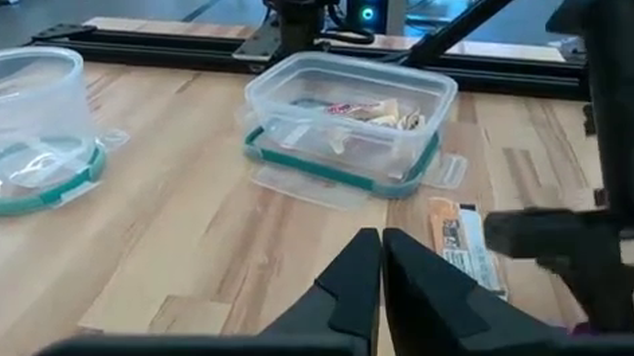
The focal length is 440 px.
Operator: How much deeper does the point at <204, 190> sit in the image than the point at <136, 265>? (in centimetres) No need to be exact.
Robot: about 7 cm
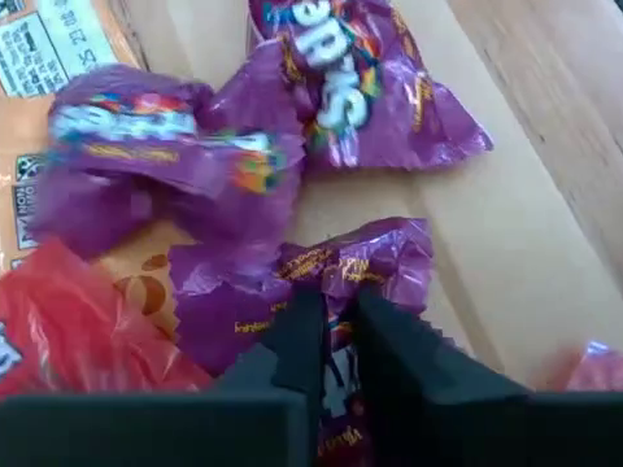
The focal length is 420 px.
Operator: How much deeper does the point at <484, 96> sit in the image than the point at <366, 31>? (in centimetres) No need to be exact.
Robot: about 2 cm
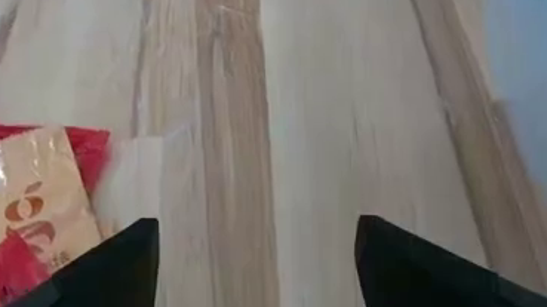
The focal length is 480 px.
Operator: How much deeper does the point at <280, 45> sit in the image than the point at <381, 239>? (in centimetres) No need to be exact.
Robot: about 13 cm
